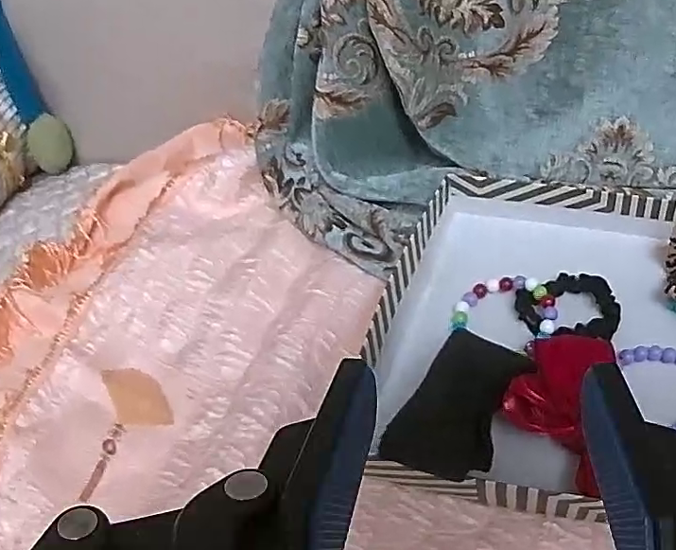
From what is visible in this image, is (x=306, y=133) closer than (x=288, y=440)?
No

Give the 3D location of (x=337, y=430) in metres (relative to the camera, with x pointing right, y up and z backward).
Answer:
(-0.001, -0.026, -0.096)

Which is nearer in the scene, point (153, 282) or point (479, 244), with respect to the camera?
point (479, 244)

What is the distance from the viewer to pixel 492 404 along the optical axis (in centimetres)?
27.7

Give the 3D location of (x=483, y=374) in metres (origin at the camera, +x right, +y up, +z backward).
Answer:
(0.074, -0.052, -0.294)

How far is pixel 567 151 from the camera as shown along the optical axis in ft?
1.358

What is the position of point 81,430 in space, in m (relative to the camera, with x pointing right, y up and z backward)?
(-0.182, -0.106, -0.368)

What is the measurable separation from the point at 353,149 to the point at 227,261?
0.133 metres

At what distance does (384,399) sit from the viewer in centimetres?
34.1

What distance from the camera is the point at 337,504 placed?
87 mm

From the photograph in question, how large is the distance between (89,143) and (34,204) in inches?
4.44

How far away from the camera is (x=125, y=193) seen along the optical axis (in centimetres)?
55.3

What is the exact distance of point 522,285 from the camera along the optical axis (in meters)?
0.366

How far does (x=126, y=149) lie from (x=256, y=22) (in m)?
0.261

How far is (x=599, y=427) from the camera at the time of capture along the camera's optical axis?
0.311 ft

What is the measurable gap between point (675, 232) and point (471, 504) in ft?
0.797

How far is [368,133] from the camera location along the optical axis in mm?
455

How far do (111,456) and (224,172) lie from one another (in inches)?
10.50

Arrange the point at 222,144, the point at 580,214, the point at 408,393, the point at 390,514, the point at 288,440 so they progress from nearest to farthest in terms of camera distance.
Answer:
the point at 288,440 → the point at 390,514 → the point at 408,393 → the point at 580,214 → the point at 222,144

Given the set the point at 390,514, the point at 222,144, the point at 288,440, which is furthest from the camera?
the point at 222,144

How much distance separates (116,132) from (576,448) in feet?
2.031

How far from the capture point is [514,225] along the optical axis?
41.5 cm

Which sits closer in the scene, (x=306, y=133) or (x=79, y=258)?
(x=306, y=133)
